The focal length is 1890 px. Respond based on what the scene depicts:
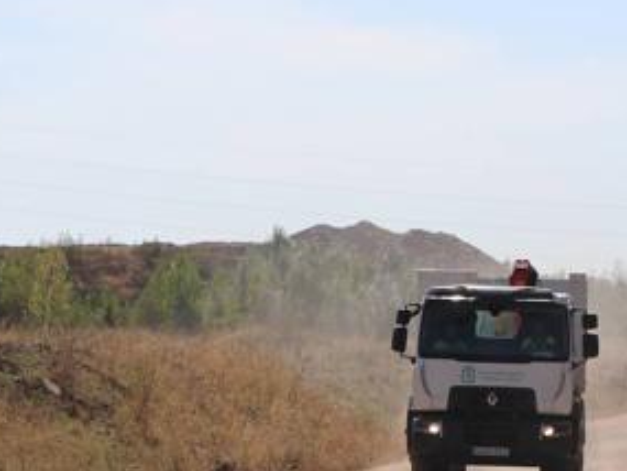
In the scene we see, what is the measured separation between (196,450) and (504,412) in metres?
4.98

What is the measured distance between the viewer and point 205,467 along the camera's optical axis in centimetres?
2675

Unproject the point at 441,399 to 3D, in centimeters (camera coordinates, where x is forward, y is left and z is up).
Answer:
(2688, -181, -233)

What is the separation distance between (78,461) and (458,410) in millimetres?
5428

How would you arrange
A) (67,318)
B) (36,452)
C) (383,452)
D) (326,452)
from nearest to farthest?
(36,452) < (326,452) < (383,452) < (67,318)

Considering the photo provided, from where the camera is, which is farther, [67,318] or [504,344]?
[67,318]

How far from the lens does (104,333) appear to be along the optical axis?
129 ft

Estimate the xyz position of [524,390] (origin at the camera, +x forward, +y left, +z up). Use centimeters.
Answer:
(2674, -299, -219)

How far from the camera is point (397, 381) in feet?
215

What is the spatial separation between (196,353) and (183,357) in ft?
2.75

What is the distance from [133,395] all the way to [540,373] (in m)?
8.63

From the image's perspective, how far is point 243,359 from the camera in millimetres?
39654

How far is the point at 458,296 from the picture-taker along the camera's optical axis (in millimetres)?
27526

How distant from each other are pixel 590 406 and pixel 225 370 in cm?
4208

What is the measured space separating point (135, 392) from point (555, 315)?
8759 millimetres

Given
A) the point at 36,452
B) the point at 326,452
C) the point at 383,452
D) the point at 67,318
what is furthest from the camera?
the point at 67,318

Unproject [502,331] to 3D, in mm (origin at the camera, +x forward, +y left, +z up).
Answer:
(27176, -2719, -1376)

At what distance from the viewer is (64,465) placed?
24.7 metres

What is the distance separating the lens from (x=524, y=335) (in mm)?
27094

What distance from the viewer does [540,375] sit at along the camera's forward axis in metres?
26.8

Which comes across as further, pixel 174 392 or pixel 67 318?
pixel 67 318

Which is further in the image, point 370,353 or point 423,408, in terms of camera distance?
point 370,353

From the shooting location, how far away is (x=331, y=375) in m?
58.7
